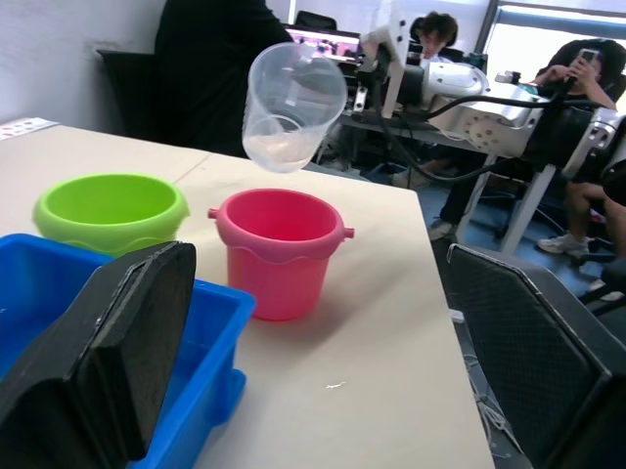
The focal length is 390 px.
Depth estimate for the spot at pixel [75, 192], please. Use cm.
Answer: 34.8 cm
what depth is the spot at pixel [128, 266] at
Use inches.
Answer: 2.9 in
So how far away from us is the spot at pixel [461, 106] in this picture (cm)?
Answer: 39.1 cm
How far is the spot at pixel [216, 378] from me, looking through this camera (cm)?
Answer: 22.7 cm
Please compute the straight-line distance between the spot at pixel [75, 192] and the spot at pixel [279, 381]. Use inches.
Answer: 9.8 in
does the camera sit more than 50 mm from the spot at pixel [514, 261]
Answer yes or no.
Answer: yes
